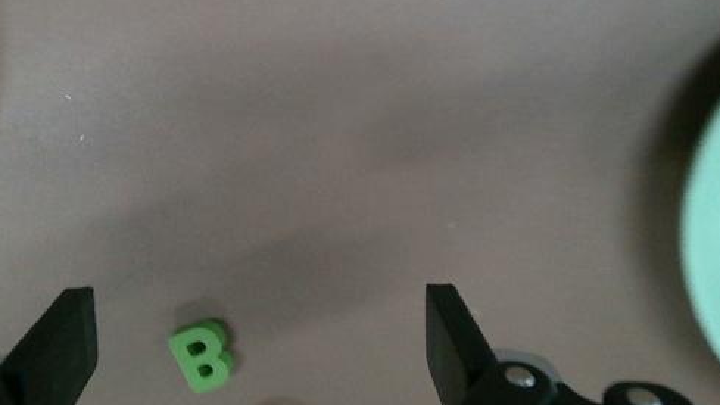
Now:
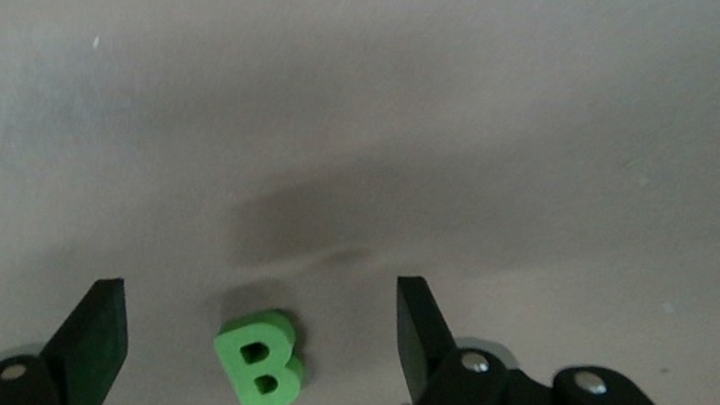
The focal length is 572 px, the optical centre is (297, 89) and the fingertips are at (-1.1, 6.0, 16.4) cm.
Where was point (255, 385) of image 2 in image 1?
[198, 371]
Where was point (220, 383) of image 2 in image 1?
[173, 369]
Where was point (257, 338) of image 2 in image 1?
[198, 339]
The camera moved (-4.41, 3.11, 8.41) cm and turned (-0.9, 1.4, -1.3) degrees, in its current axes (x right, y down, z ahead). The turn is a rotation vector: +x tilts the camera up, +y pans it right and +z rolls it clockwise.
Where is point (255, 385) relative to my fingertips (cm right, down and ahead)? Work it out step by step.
Same point in image 1: (198, 371)
Lens distortion: small
Corrected for the turn = (198, 371) rotated by (0.9, -1.4, 1.3) degrees = (178, 359)
Parallax in x = 178 - 255 = -77 px
Pixels from centre = 178 - 297 = -119 px
Depth = (focal length * move right - pixels from centre * move ahead) / parallax = (572 * (-4.41) - (-119) * 8.41) / (-77) = (-2522.52 - (-1000.79)) / (-77) = -1521.73 / (-77) = 19.8 cm
Right of the camera = (x - centre x) * depth / focal length = (255 - 297) * 19.8 / 572 = -1.5 cm
Down from the camera = (y - centre y) * depth / focal length = (385 - 89) * 19.8 / 572 = 10.2 cm
From the fingertips = (right, down, depth) - fingertips = (-1.5, 10.2, 19.8) - (-1.1, 6.0, 16.4) = (-0.4, 4.2, 3.4) cm
Is that point where the fingertips would close? no
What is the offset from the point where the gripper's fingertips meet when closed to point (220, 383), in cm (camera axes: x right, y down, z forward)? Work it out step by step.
Same point in image 1: (173, 369)
Lens distortion: small
Corrected for the turn = (173, 369) rotated by (0.9, -1.4, 1.3) degrees = (153, 356)
Parallax in x = 153 - 220 = -67 px
Pixels from centre = 153 - 297 = -144 px
Depth = (focal length * move right - pixels from centre * move ahead) / parallax = (572 * (-4.41) - (-144) * 8.41) / (-67) = (-2522.52 - (-1211.04)) / (-67) = -1311.48 / (-67) = 19.6 cm
Right of the camera = (x - centre x) * depth / focal length = (220 - 297) * 19.6 / 572 = -2.6 cm
Down from the camera = (y - centre y) * depth / focal length = (383 - 89) * 19.6 / 572 = 10.1 cm
From the fingertips = (right, down, depth) - fingertips = (-2.6, 10.1, 19.6) - (-1.1, 6.0, 16.4) = (-1.5, 4.1, 3.2) cm
Is that point where the fingertips would close? no
